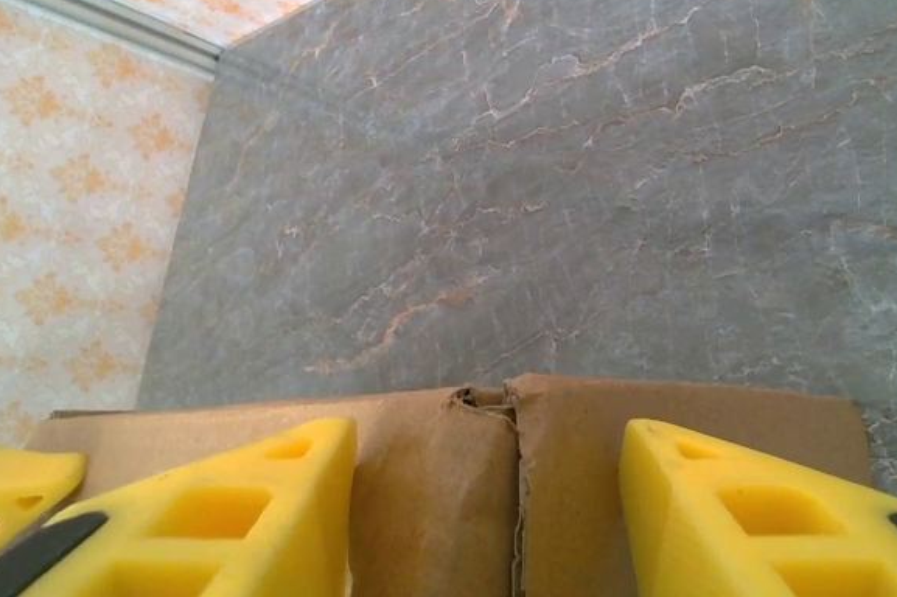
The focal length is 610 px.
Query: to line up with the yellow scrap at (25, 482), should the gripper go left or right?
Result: Left
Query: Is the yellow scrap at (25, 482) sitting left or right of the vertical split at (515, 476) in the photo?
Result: Left
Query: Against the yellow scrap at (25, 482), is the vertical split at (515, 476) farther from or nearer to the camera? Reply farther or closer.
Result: Closer
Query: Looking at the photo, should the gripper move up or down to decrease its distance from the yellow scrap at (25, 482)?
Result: Down
